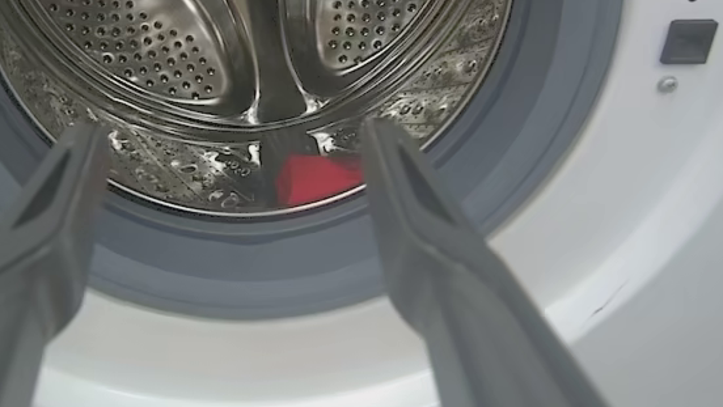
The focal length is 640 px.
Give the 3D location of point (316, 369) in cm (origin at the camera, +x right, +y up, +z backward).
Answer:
(-3.0, -10.4, -42.9)

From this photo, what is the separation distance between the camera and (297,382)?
432mm

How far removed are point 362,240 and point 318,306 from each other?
4.7 centimetres

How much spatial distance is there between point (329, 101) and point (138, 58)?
0.22 metres

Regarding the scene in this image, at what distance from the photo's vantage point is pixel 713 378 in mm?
461

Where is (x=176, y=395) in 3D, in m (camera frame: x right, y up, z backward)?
(-0.118, -0.122, -0.420)

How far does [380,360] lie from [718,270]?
19.7cm

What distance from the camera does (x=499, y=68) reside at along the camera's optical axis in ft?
1.24

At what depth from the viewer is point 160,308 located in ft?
1.24

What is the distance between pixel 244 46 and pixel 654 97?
45.4 cm

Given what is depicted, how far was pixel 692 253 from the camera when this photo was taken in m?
0.39

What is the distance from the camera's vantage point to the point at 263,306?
0.39 metres

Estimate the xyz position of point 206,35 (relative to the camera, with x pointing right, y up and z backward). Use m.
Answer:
(-0.168, 0.181, -0.677)

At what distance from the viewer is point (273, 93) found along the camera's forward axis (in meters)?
0.73

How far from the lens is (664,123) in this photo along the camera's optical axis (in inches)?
14.20

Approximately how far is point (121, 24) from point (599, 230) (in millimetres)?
508

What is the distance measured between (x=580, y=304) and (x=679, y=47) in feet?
0.52

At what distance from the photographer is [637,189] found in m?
0.38
